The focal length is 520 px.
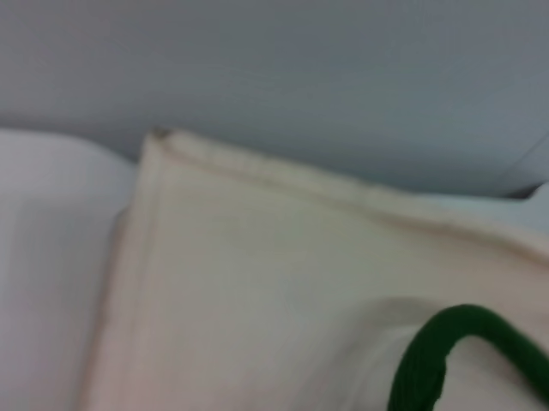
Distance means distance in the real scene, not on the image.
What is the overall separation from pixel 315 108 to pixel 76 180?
0.701 feet

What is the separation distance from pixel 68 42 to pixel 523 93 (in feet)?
1.183

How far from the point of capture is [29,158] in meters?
0.448

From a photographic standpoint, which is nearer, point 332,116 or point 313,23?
point 313,23

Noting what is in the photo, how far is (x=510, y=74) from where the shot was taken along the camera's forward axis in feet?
1.365

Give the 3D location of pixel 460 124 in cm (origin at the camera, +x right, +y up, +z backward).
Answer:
(17.1, 7.4, -46.9)

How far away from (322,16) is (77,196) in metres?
0.248

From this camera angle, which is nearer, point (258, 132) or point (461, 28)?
point (461, 28)

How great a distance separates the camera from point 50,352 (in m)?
0.384

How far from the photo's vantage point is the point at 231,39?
0.380 m

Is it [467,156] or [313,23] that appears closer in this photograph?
[313,23]

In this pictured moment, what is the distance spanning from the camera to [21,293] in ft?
1.304

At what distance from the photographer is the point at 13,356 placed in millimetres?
376

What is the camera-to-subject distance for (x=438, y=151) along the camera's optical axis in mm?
503

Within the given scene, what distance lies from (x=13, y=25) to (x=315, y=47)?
0.214m

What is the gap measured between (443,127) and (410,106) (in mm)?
46

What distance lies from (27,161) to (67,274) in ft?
0.354

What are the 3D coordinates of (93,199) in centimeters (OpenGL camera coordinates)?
(-15.0, 0.7, -44.8)

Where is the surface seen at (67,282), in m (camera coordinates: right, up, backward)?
(-0.157, -0.058, -0.411)

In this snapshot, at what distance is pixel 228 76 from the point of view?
411 millimetres

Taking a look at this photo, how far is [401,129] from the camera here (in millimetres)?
473
